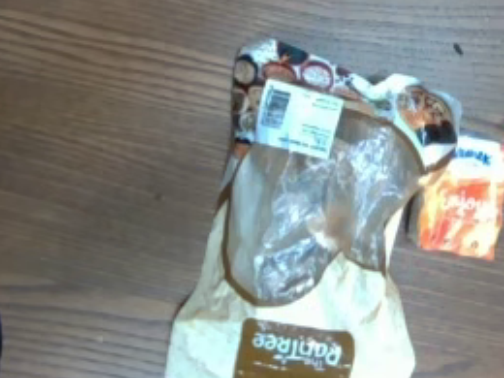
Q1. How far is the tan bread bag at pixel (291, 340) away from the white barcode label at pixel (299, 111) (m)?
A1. 0.136 m.

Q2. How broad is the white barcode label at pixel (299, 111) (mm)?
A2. 46 mm.

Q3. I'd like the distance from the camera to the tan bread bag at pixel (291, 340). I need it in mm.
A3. 374 mm.

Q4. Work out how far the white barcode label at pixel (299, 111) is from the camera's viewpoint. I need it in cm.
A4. 37.9 cm.

